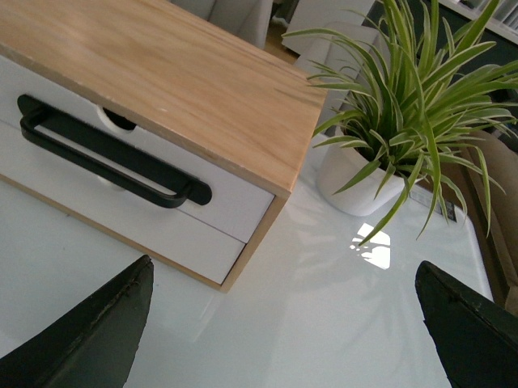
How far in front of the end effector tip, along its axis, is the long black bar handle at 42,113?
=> ~21.8 cm
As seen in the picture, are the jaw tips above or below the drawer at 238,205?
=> below
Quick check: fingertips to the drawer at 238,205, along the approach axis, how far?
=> ~18.6 cm
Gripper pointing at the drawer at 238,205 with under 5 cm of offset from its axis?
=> no
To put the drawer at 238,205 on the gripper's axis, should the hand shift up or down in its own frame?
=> down
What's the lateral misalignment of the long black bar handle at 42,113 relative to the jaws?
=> left by 20.9 cm
